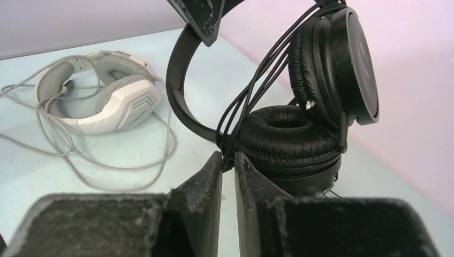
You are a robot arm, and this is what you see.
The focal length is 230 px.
<question>Judging by the picture, is the white headset near (131, 96) right of the gripper or left of it?
(A) left
(B) right</question>
<answer>(A) left</answer>
<question>Would moving right or moving left take the gripper away from the black earcup near (282, 141)?
(A) left
(B) right</question>
<answer>(A) left</answer>
<question>Which lateral direction should the straddled ear cup near (133, 78) be displaced in so that it is horizontally centred in the frame, the camera remaining stationary?
(A) right
(B) left</question>
<answer>(A) right</answer>
<question>in the photo, does the black earcup near (282, 141) have to go down or up to get to the straddled ear cup near (133, 78)?
(A) down
(B) up</question>
<answer>(B) up</answer>
<question>Is the white headset near (131, 96) a place that the black earcup near (282, 141) reaches by moving closer to the camera or farther from the camera?
(A) closer
(B) farther</question>
<answer>(B) farther</answer>
<question>To end up at the black earcup near (282, 141), does the straddled ear cup near (133, 78) have to move farther from the camera or closer to it?
(A) farther
(B) closer</question>
<answer>(B) closer</answer>
<question>Regarding the picture, is the white headset near (131, 96) down or up from the black earcup near (282, 141)?
(A) down
(B) up</question>
<answer>(B) up</answer>
